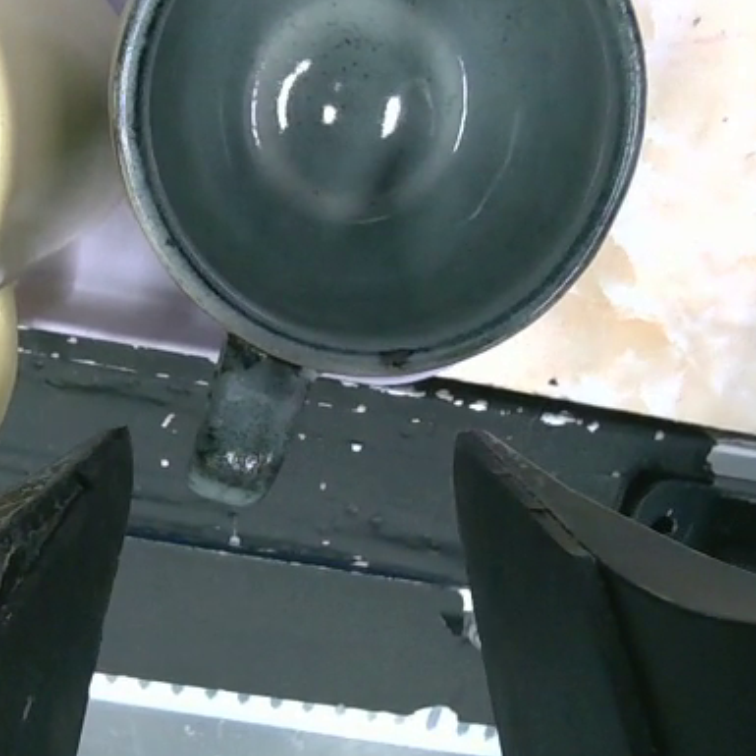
Is the tray located at (103,287) on the gripper's right or left side?
A. left B. right
A
Is the fingertip distance to the grey-green cup located at (381,71) shorter than 20 cm?
A. No B. Yes
B
Teleop check — nudging the hand 17 cm forward, would it still be short of the tray located at (103,287)?
A. Yes B. No
B
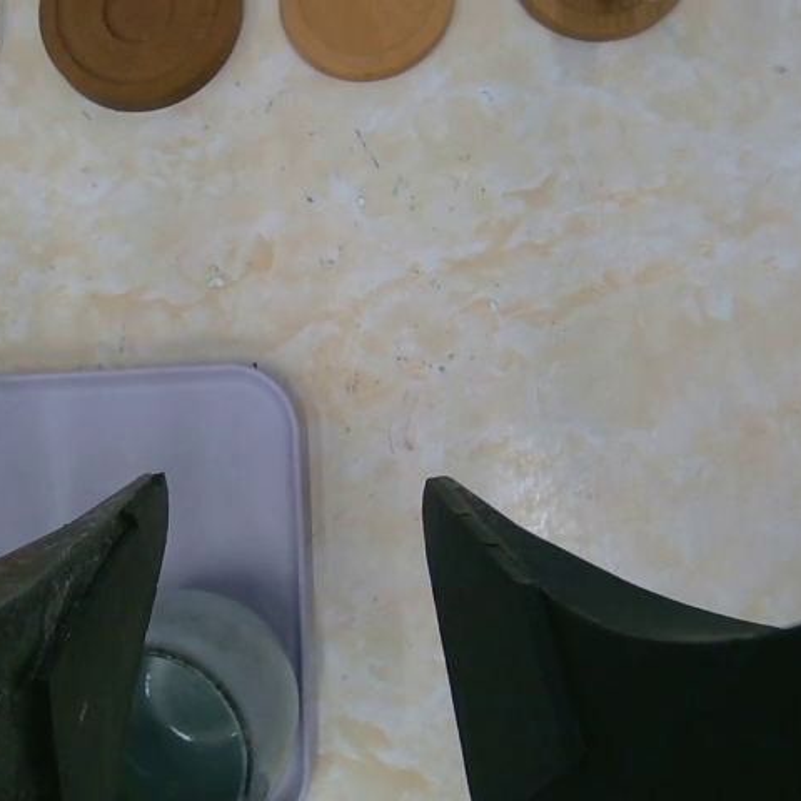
Is the tray located at (39,446) on the gripper's right or left side?
A. left B. right
A
Teleop check — nudging the hand 20 cm forward, would it still be short of the tray located at (39,446)?
A. No B. Yes
A
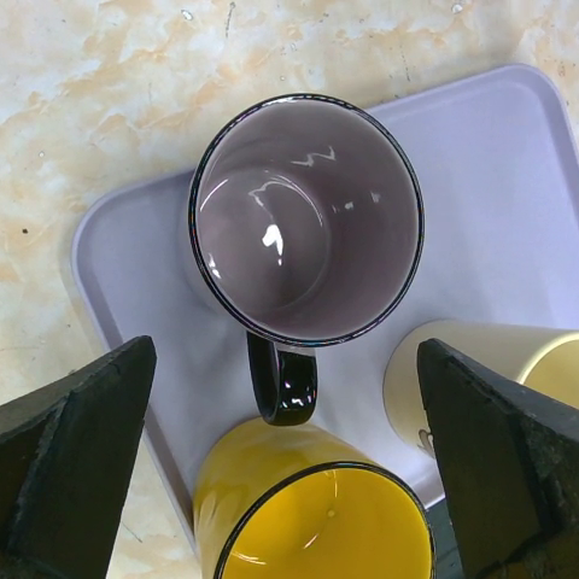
Is the tray located at (514,253) on the gripper's right or left side?
A. left B. right
B
Teleop check — nudging the hand 6.5 cm forward, would it still be short of the tray located at (514,253)?
A. Yes B. No
A
